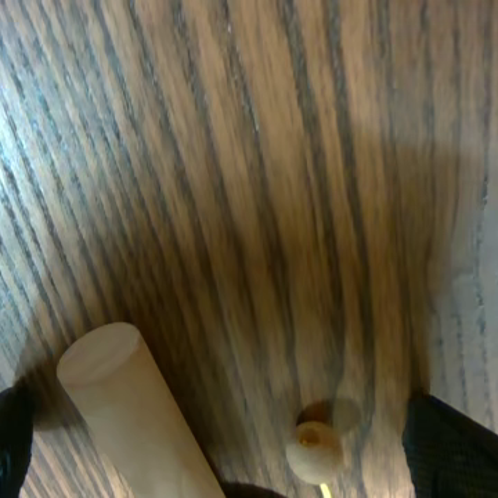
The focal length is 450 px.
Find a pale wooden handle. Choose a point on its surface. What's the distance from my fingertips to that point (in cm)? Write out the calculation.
Where the fingertips would meet: pixel (216, 409), depth ~ 9.5 cm
Pale wooden handle: pixel (109, 374), depth ~ 7.3 cm
Forward = object depth - fingertip depth = 7.3 - 9.5 = -2.2 cm
Right of the fingertips ~ -1.7 cm
Down from the fingertips ~ -1.4 cm
Total distance = sqrt(forward**2 + right**2 + down**2) = sqrt((-2.2)**2 + (-1.7)**2 + (-1.4)**2) = 3.1 cm
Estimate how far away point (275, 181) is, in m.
0.075
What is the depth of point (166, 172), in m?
0.075
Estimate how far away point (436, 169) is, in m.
0.074
